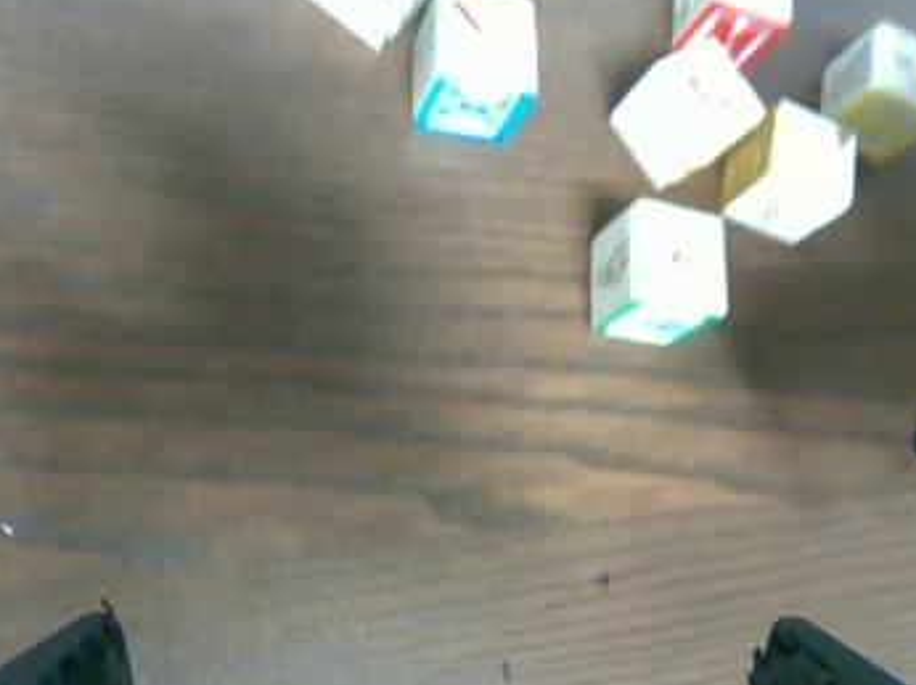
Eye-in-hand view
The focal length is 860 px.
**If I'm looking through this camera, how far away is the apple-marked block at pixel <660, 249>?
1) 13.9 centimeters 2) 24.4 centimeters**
2

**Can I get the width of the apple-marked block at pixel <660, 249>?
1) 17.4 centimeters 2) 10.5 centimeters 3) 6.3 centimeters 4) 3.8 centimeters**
4

